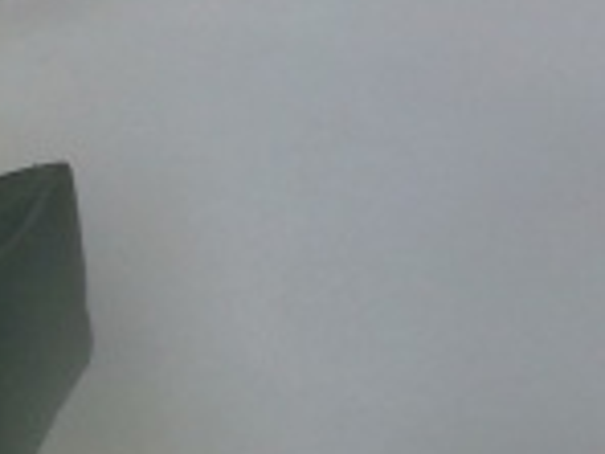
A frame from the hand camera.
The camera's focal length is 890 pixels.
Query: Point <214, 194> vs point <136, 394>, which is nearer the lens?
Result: point <136, 394>
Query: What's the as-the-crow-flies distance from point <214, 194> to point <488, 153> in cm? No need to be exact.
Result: about 9cm
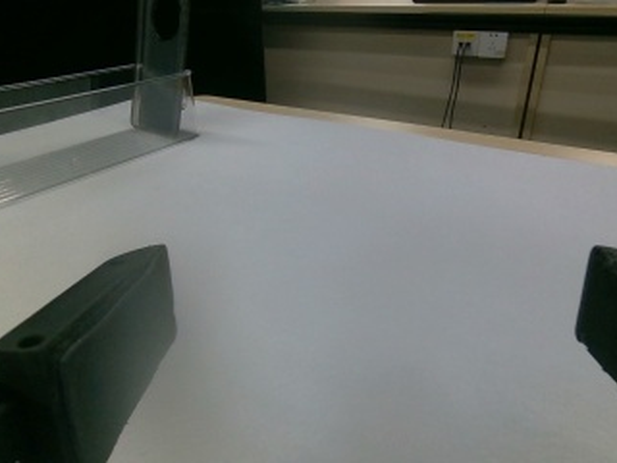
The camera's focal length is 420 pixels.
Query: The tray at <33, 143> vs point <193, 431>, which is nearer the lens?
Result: point <193, 431>
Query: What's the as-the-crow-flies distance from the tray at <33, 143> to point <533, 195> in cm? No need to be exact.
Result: about 41cm
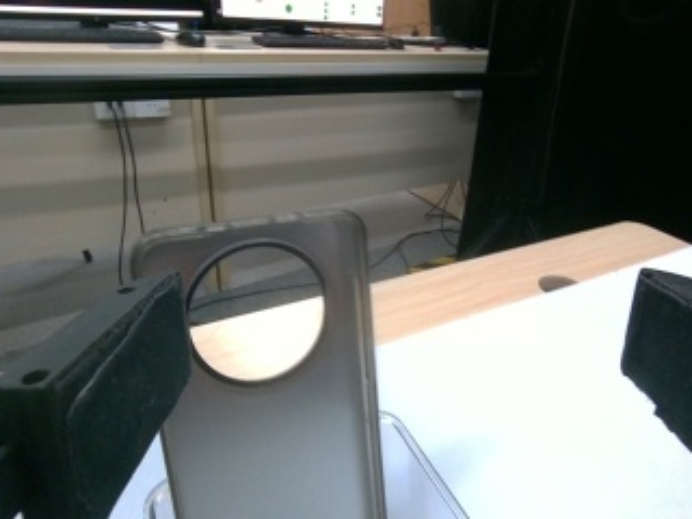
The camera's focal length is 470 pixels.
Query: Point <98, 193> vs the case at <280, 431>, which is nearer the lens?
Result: the case at <280, 431>
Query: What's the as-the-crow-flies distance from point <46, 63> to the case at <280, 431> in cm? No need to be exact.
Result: about 118cm
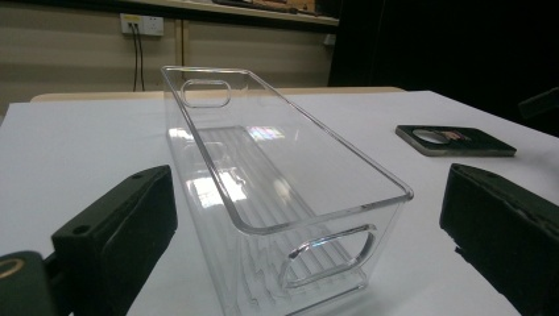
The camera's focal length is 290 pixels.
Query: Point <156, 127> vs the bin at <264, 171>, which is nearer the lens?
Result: the bin at <264, 171>
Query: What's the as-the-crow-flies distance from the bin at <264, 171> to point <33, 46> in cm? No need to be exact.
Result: about 135cm
